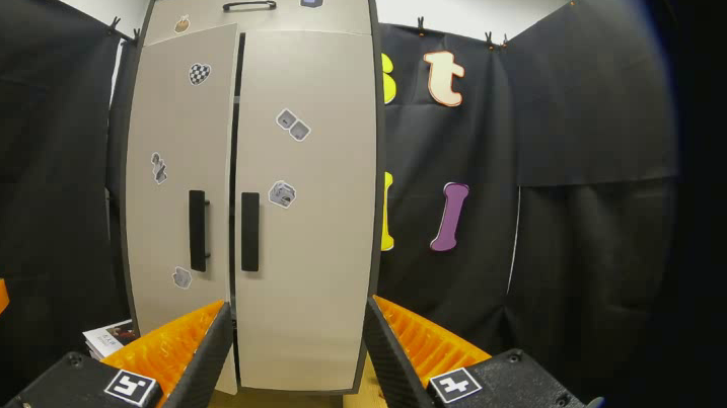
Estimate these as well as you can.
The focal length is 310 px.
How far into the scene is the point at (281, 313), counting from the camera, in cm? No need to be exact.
about 50 cm
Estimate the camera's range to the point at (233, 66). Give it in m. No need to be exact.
about 0.45 m
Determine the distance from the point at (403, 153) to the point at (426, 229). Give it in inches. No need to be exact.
about 13 in
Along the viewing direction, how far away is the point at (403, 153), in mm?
about 1072 mm
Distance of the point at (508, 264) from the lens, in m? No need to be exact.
about 1.23 m
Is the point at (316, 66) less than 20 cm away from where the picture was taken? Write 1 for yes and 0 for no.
0
